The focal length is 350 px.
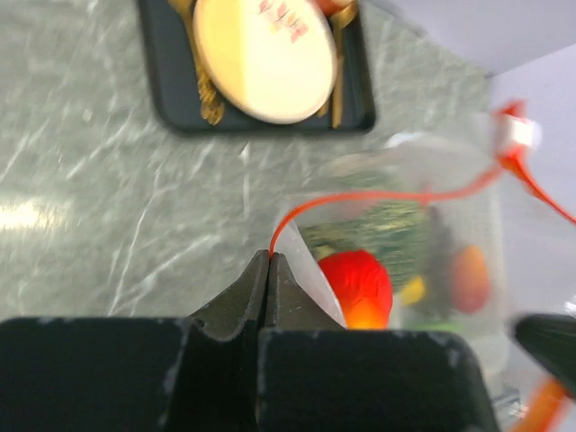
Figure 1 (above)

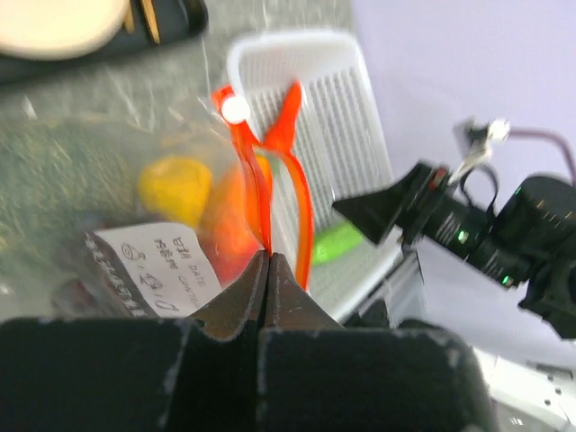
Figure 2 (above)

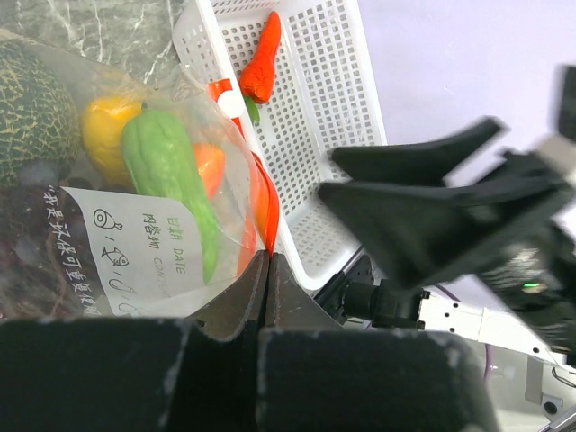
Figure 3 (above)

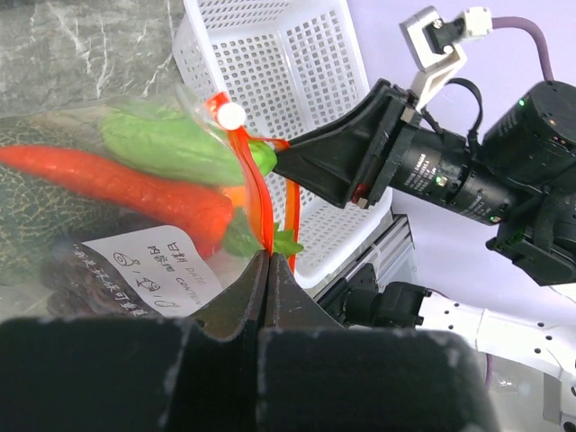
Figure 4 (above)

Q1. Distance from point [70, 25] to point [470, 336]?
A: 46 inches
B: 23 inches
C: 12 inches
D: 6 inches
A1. B

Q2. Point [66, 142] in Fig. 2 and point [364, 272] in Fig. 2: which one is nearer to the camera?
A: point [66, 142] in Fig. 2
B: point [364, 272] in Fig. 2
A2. A

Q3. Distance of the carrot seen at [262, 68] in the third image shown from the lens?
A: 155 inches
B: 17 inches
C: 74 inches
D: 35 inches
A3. B

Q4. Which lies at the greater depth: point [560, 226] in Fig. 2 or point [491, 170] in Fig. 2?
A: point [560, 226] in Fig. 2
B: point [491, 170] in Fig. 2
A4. B

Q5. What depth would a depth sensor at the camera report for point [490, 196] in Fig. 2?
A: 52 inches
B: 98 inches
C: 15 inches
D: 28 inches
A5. D

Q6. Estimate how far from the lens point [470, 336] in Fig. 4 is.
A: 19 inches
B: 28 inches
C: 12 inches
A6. A

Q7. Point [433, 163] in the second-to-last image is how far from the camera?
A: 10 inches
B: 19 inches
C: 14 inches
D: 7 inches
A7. A

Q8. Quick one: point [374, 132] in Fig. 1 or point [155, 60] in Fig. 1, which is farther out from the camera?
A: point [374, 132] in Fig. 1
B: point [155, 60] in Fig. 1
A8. A

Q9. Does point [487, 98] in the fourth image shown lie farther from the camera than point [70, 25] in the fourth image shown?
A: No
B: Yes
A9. B

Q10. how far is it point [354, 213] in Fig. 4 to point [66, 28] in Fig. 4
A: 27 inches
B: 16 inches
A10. B

